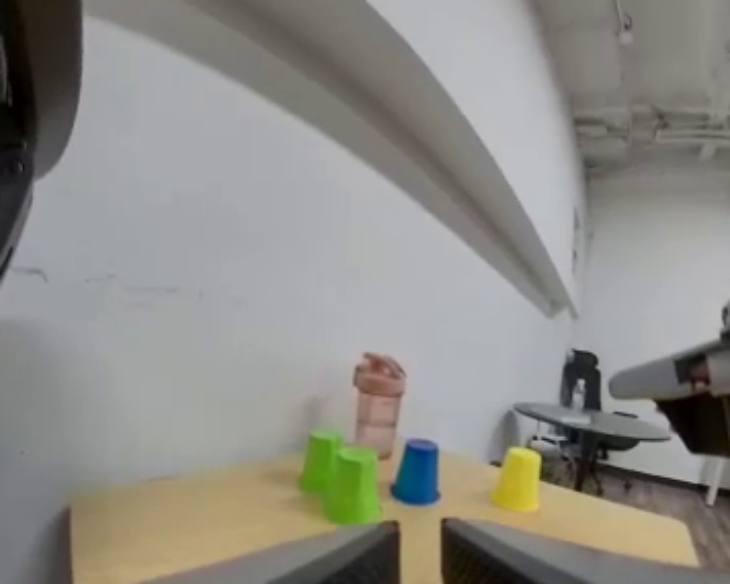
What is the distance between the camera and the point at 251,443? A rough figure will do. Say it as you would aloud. forty-six centimetres
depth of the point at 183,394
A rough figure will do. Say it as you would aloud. thirty-nine centimetres
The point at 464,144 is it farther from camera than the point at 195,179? yes
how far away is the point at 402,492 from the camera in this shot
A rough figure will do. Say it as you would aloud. thirty-four centimetres
